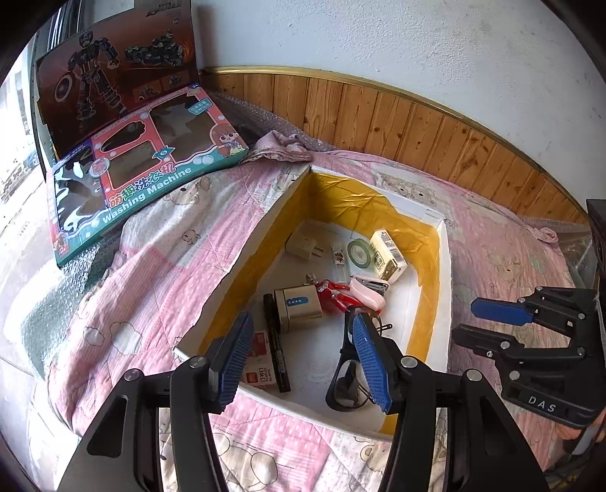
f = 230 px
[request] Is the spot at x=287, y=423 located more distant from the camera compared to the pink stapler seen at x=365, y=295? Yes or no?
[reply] no
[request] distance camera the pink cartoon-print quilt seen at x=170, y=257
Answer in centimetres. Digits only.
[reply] 34.5
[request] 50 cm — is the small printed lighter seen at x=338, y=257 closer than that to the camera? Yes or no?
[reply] yes
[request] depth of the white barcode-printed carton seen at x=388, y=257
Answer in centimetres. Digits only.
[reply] 33.2
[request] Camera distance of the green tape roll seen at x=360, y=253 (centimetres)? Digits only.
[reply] 38.7
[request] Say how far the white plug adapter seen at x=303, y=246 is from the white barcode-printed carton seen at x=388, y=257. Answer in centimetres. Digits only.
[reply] 13.3
